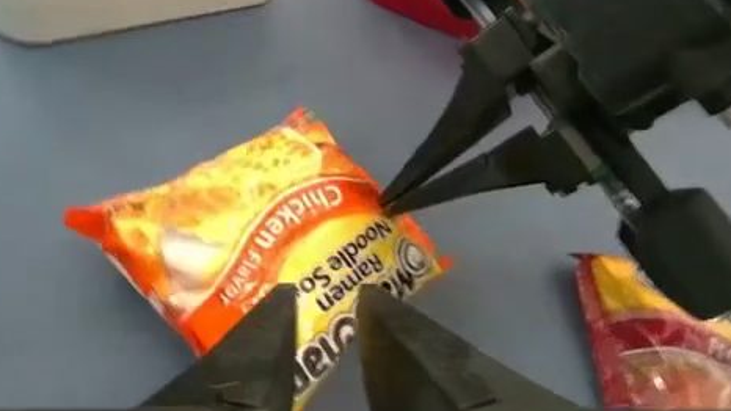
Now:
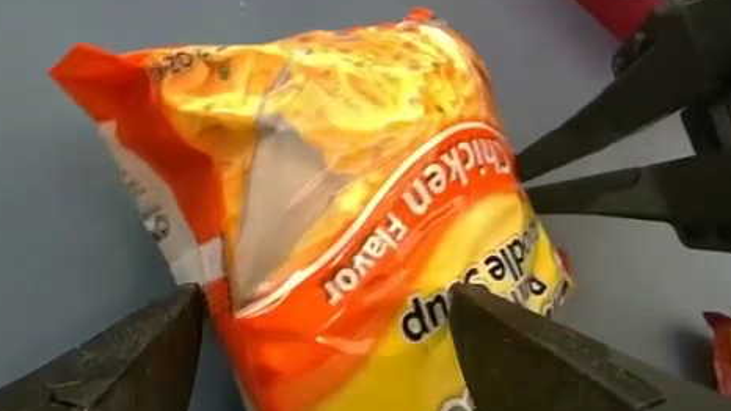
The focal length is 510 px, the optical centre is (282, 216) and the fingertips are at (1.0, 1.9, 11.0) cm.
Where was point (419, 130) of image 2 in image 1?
[259, 204]
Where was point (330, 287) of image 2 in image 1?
[222, 296]
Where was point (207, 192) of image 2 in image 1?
[142, 269]
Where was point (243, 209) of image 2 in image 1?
[164, 272]
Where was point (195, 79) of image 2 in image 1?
[127, 214]
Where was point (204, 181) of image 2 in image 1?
[140, 264]
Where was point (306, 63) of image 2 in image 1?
[182, 193]
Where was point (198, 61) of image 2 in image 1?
[127, 205]
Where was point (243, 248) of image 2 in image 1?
[170, 290]
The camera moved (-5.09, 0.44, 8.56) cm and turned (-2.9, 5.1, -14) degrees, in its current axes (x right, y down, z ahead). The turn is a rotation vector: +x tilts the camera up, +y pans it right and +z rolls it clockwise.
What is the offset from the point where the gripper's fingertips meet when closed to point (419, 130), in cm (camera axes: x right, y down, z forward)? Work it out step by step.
Same point in image 1: (259, 204)
Lens distortion: small
Corrected for the turn = (259, 204) rotated by (2.9, -5.1, 14) degrees = (220, 167)
Parallax in x = 220 − 419 = -199 px
Pixels from centre = 220 − 282 = -62 px
Depth = (focal length × move right − pixels from centre × move ahead) ÷ parallax = (510 × (-5.09) − (-62) × 8.56) ÷ (-199) = (-2595.9 − (-530.72)) ÷ (-199) = -2065.18 ÷ (-199) = 10.4 cm
Right of the camera = (x − centre x) × depth ÷ focal length = (419 − 282) × 10.4 ÷ 510 = 2.8 cm
Down from the camera = (y − centre y) × depth ÷ focal length = (130 − 216) × 10.4 ÷ 510 = -1.8 cm
Offset = (right, down, depth) − fingertips = (2.8, -1.8, 10.4) − (1.0, 1.9, 11.0) = (1.8, -3.7, -0.6) cm
Between the fingers? no
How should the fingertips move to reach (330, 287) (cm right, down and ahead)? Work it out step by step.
Same point in image 1: (222, 296)
Lens distortion: small
Corrected for the turn = (222, 296) rotated by (2.9, -5.1, 14) degrees = (162, 248)
Parallax in x = 162 − 330 = -168 px
Pixels from centre = 162 − 282 = -120 px
Depth = (focal length × move right − pixels from centre × move ahead) ÷ parallax = (510 × (-5.09) − (-120) × 8.56) ÷ (-168) = (-2595.9 − (-1027.2)) ÷ (-168) = -1568.7 ÷ (-168) = 9.3 cm
Right of the camera = (x − centre x) × depth ÷ focal length = (330 − 282) × 9.3 ÷ 510 = 0.9 cm
Down from the camera = (y − centre y) × depth ÷ focal length = (287 − 216) × 9.3 ÷ 510 = 1.3 cm
Offset = (right, down, depth) − fingertips = (0.9, 1.3, 9.3) − (1.0, 1.9, 11.0) = (-0.1, -0.6, -1.7) cm
Between the fingers? maybe
